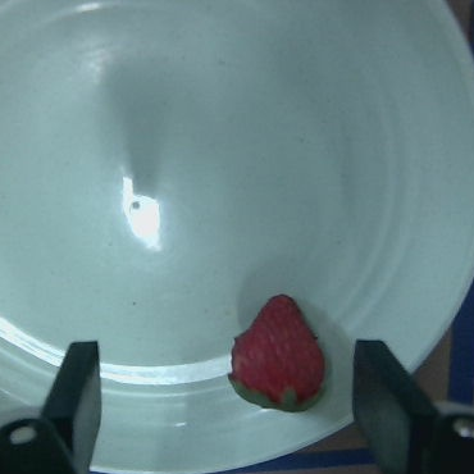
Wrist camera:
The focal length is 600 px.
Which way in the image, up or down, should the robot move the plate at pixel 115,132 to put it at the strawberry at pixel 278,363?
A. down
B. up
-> A.
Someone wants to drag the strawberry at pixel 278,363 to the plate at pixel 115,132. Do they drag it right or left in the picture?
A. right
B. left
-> B.
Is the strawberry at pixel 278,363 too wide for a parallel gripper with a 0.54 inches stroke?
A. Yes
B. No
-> A.
